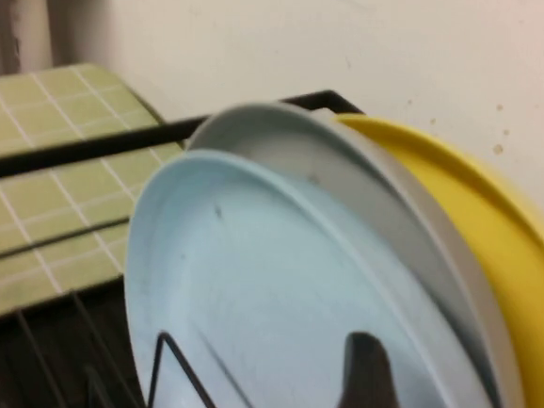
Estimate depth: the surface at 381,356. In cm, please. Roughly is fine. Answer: 10 cm
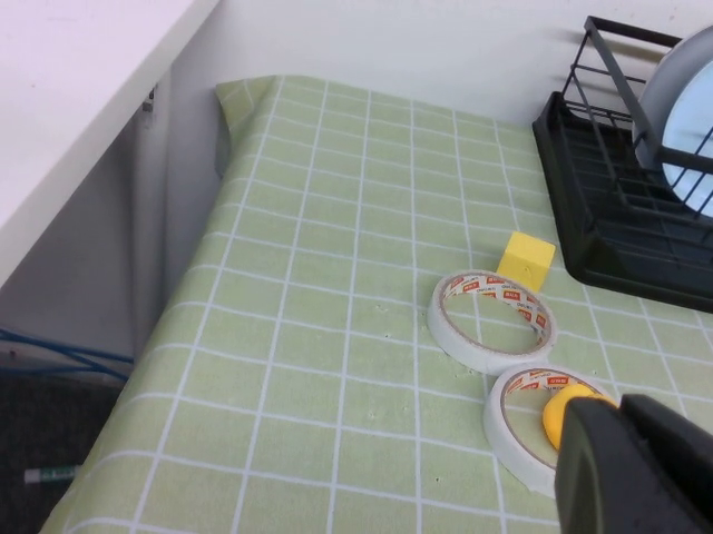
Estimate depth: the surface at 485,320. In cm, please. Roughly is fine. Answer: 51 cm
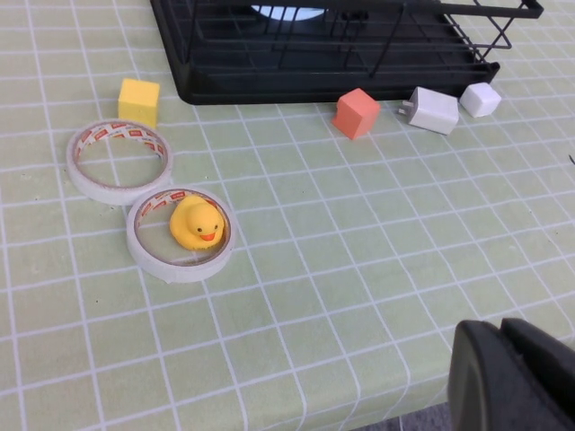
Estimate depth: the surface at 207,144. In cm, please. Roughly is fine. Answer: 56 cm
